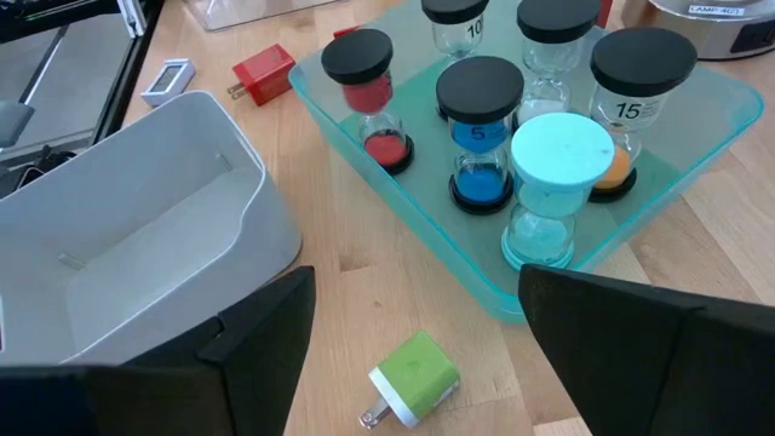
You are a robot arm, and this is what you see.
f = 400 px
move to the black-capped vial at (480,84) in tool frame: Right by 1.5 inches / up by 1.9 inches / forward by 5.0 inches
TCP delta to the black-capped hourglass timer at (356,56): Left by 1.2 inches / up by 2.5 inches / forward by 6.6 inches
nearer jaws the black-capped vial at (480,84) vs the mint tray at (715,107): The black-capped vial
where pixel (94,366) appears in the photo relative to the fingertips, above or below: Below
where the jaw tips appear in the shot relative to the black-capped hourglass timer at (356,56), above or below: Below
